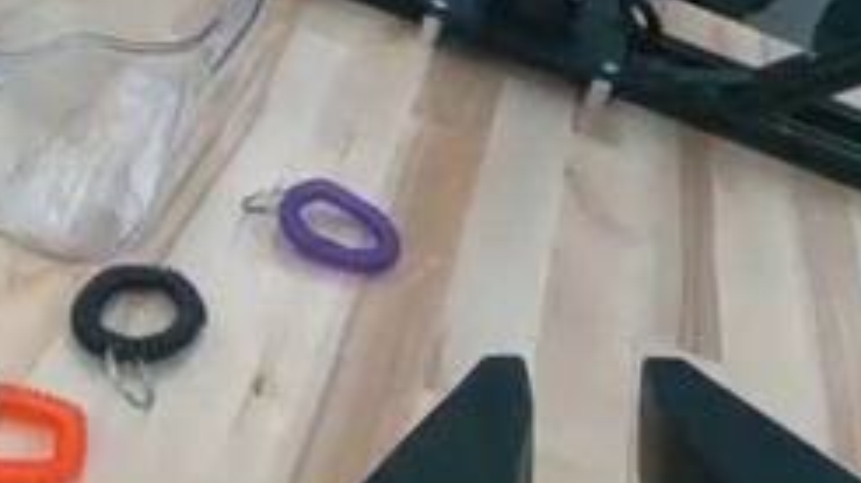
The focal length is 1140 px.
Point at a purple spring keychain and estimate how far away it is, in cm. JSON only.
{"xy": [320, 246], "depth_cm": 49.8}
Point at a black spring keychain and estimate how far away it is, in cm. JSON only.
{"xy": [134, 351], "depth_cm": 41.7}
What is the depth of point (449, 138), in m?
0.612
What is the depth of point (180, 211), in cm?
49.4
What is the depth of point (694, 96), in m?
0.706
